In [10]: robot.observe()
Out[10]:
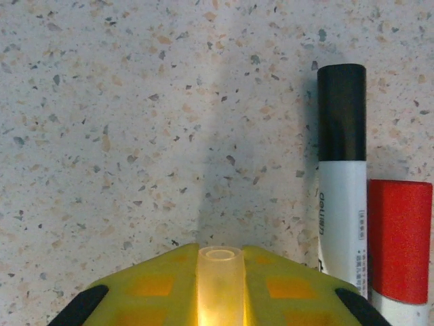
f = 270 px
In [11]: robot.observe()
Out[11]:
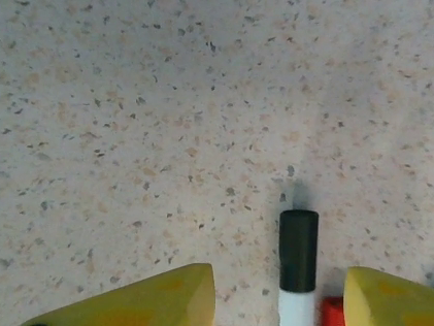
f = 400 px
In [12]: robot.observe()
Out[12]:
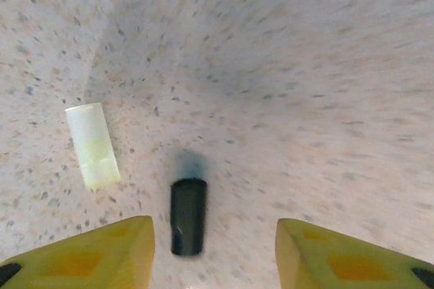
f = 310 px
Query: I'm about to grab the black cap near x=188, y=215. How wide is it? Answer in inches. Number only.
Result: 0.6
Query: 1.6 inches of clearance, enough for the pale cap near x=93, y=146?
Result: Yes.
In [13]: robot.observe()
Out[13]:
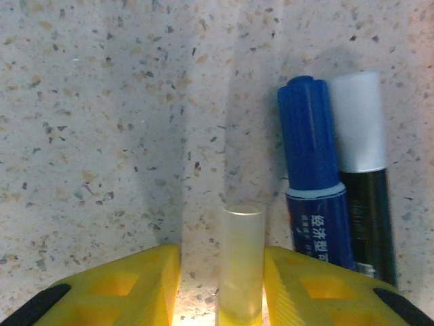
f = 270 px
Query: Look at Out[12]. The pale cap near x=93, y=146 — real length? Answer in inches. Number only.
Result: 1.5
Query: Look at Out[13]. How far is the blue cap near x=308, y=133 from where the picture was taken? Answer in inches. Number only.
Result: 3.1
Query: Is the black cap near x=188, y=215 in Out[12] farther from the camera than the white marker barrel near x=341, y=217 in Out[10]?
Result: Yes.
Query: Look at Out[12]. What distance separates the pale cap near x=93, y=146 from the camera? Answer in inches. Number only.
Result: 5.5
